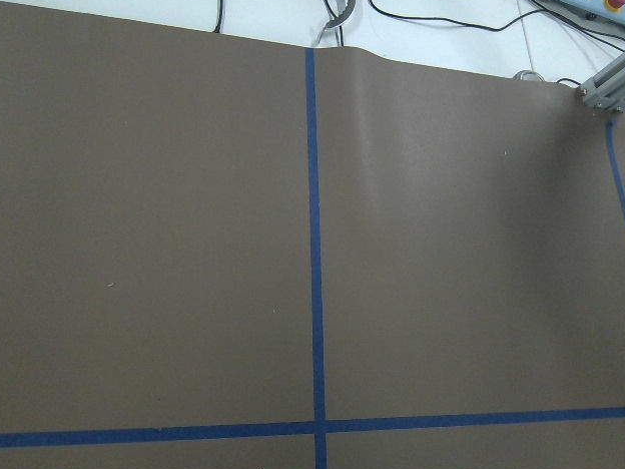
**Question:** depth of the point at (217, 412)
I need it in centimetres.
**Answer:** Roughly 38.7 centimeters.

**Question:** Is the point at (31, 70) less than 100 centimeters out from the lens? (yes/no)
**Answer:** yes

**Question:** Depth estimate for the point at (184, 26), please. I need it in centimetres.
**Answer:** It's about 62.5 centimeters away.

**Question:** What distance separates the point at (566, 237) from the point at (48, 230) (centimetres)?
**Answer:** Straight line: 53.6 centimeters.

